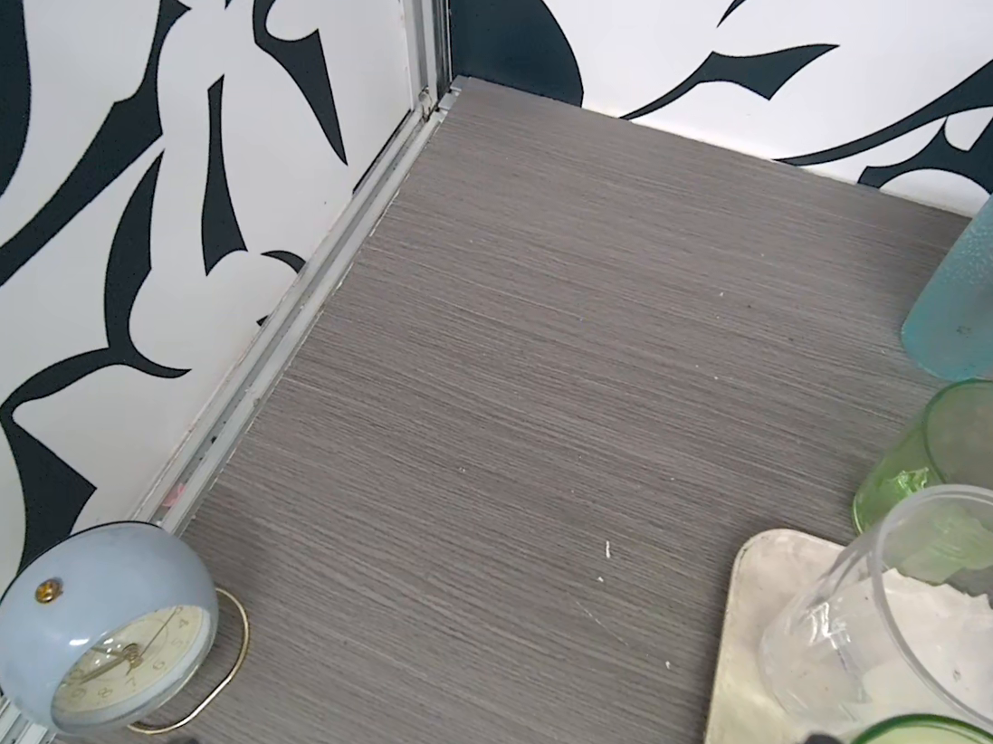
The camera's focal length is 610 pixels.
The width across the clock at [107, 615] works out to 3.5 in.
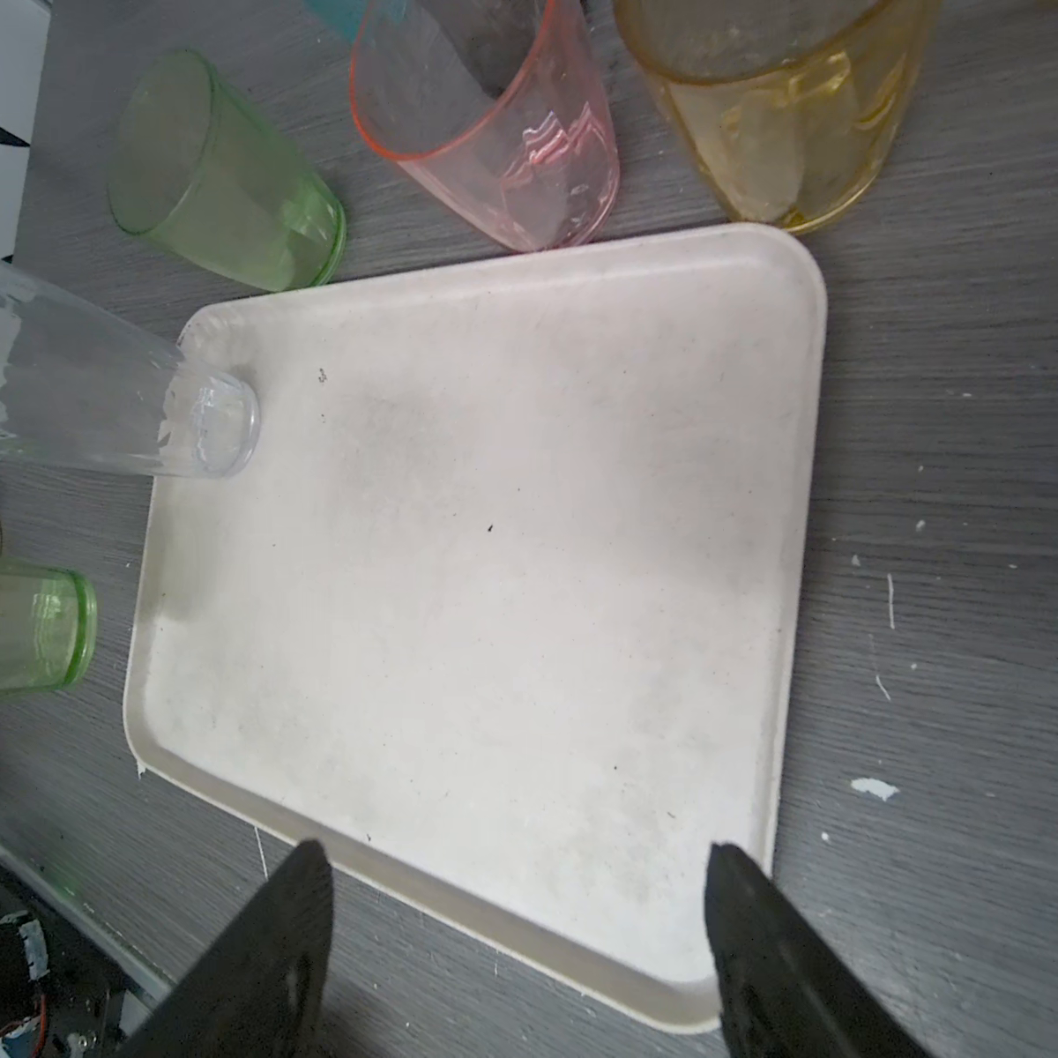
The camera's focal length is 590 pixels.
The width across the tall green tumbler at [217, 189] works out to 3.0 in.
